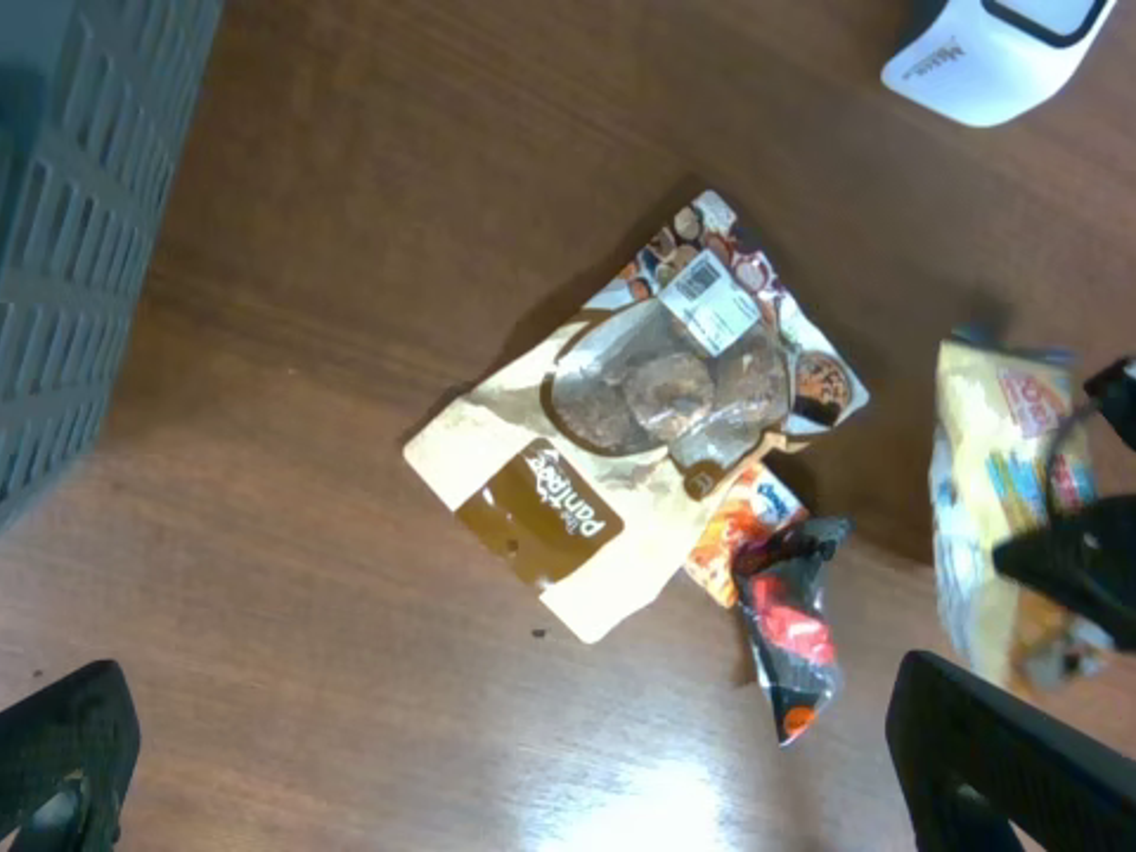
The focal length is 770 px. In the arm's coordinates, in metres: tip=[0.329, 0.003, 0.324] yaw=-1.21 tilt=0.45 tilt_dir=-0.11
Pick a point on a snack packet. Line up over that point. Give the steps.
Snack packet: at (576, 460)
Where the gripper would land: (387, 450)
Gap right in the image: about 0.100 m
Gap up in the image: about -0.004 m
Image right, in the arm's axes = (cos(yaw), sin(yaw)) = (cos(-1.21), sin(-1.21)) = (0.353, -0.936)
Image up, in the arm's axes = (-sin(yaw), cos(yaw)) = (0.936, 0.353)
Move = gap right * image right + gap up * image up = 0.100 * (0.353, -0.936) + (-0.004) * (0.936, 0.353) = (0.032, -0.095) m
Target = tip + move = (0.329, 0.003) + (0.032, -0.095) = (0.361, -0.092) m
Length of the move = sqrt(0.032^2 + (-0.095)^2) = 0.100 m
Lined up to begin with (within 0.02 m)? 0.100 >= 0.02, so no
